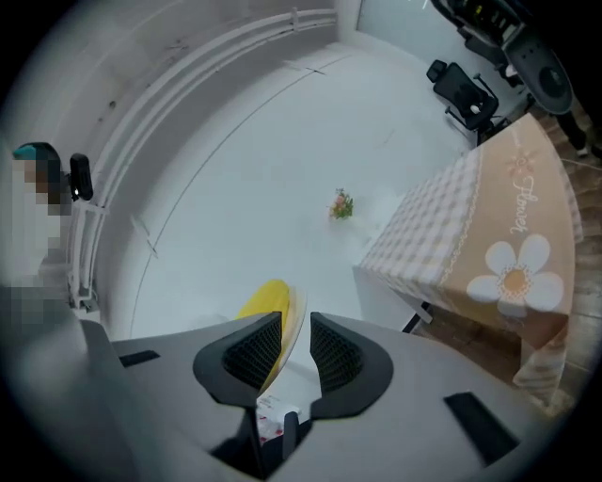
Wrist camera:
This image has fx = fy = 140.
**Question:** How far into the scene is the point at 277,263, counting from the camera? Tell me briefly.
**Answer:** The distance between the lens and the point at 277,263 is 87.2 cm.

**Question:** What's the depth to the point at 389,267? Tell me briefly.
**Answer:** Looking through the camera, the point at 389,267 is about 47.3 cm away.

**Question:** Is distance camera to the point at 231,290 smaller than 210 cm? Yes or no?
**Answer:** yes

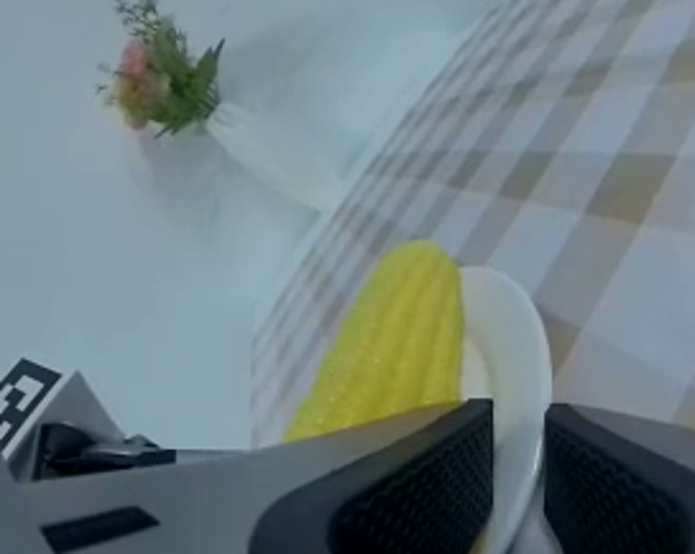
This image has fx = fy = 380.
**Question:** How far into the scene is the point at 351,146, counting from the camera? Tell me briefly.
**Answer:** The distance between the lens and the point at 351,146 is 63.8 cm.

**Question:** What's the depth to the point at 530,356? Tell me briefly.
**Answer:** Looking through the camera, the point at 530,356 is about 11.7 cm away.

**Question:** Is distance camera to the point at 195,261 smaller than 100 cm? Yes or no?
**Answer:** yes

